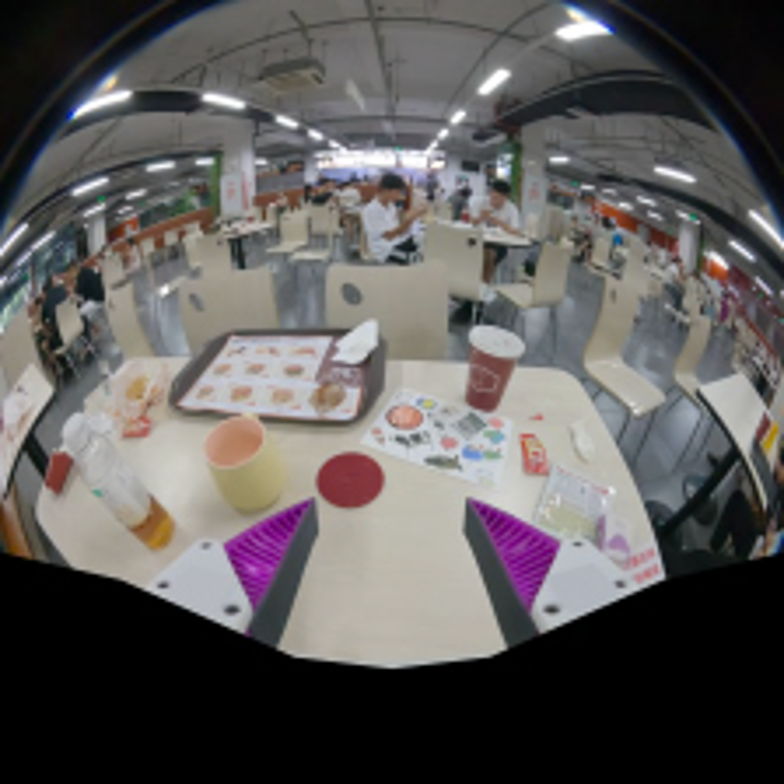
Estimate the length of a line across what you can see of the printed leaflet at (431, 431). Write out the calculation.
Actual span ≈ 20.6 cm
Edges: (380, 414), (503, 455)
Apparent span = √((503 - 380)² + (455 - 414)²) = 130 px
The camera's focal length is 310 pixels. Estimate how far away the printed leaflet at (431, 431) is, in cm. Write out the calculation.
Depth = focal length · actual span / apparent span = 310 · 20.6 / 130 = 49.1 cm
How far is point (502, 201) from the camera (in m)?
2.188
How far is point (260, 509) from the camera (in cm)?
34.4
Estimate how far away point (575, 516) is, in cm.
33.9
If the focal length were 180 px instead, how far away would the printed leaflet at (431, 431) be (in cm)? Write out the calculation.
Depth = focal length · actual span / apparent span = 180 · 20.6 / 130 = 28.5 cm
